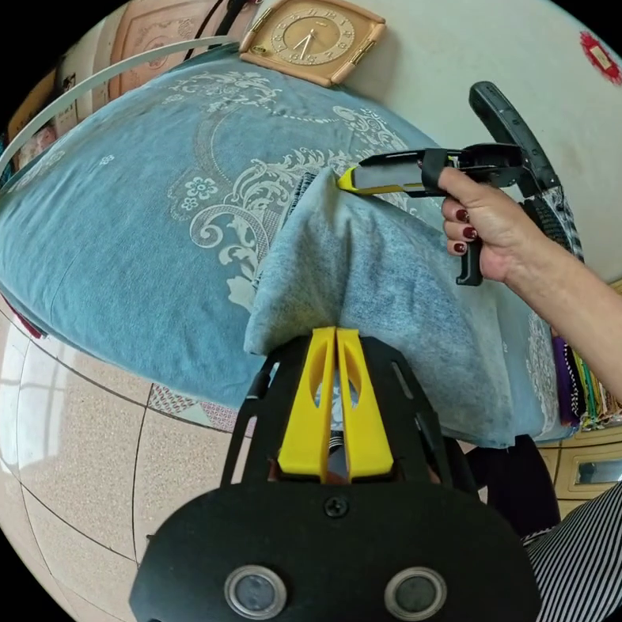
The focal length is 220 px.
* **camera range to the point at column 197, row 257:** 9.5 in.
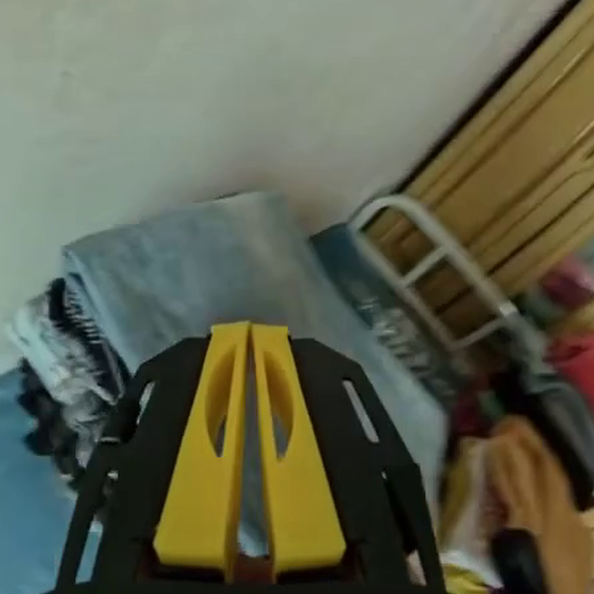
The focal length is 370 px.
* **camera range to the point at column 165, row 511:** 2.4 in.
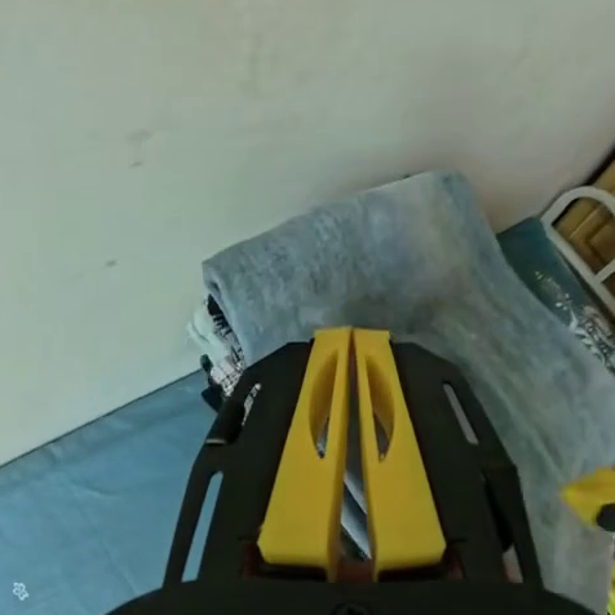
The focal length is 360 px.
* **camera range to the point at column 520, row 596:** 1.6 in.
